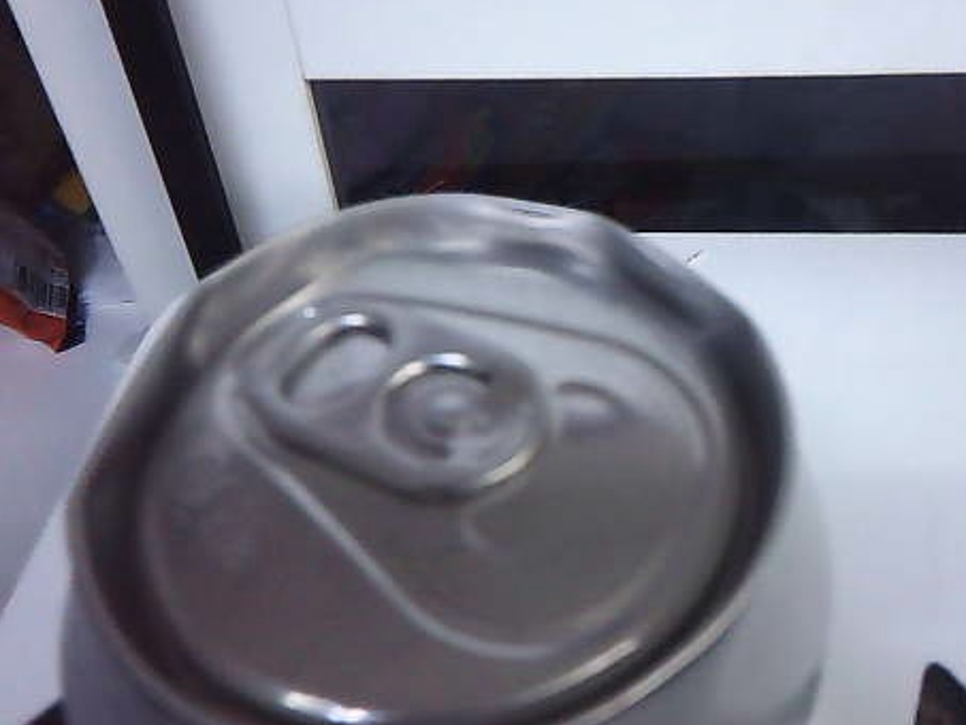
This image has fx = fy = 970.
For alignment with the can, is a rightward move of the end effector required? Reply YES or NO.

NO.

